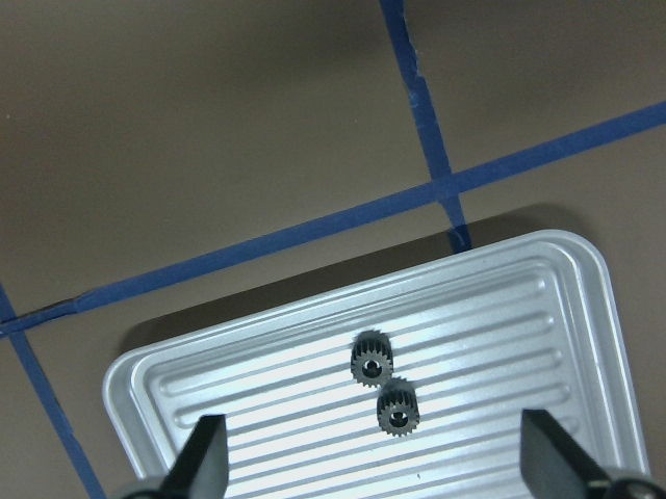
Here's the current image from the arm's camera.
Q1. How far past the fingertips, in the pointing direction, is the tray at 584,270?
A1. 3.0 inches

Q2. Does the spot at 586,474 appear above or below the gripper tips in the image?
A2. below

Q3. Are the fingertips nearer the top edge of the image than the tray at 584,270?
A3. no

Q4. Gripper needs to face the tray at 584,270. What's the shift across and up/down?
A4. 4.2 inches to the right, 1.6 inches up

